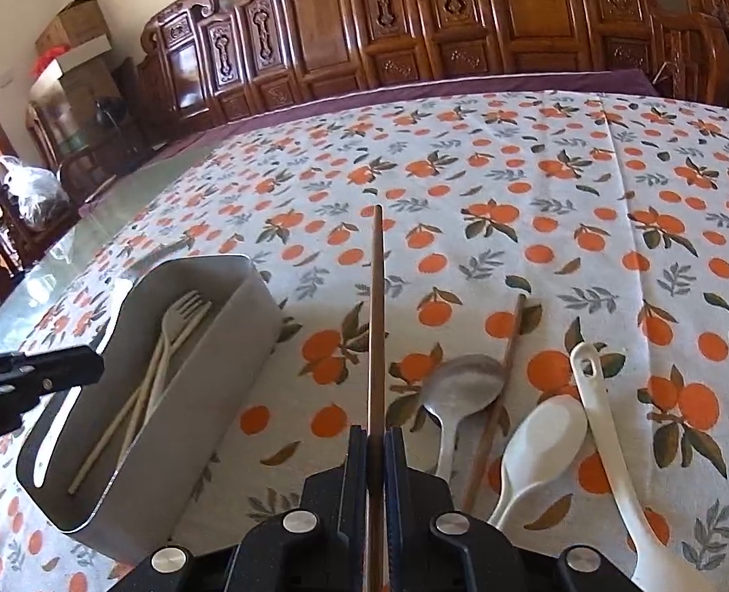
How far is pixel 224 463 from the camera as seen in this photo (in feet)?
0.71

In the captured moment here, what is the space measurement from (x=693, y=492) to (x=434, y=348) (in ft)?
0.53

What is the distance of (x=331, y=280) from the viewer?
317 millimetres

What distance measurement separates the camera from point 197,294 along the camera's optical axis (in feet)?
1.08

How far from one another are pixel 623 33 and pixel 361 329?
117.8 cm

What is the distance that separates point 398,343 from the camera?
0.25 metres

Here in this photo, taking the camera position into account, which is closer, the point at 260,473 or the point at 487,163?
the point at 260,473

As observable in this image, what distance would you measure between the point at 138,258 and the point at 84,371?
1.121ft

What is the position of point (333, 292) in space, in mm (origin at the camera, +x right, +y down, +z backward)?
(-23, -2, -304)

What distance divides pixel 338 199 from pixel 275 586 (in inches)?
15.34

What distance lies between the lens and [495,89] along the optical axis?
0.93m

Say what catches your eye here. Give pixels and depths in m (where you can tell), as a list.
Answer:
- brown chopstick (375, 314)
- tray (214, 369): 0.226 m
- orange-print cloth (649, 218): 0.268 m
- metal spoon (461, 389): 0.197 m

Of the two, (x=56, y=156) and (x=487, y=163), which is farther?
(x=56, y=156)

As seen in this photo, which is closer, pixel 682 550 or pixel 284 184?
pixel 682 550

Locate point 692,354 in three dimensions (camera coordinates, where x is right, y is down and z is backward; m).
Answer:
(0.179, 0.027, -0.177)

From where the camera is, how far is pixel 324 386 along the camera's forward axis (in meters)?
0.24

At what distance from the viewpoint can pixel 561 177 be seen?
0.34 m

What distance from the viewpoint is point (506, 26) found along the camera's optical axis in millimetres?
979
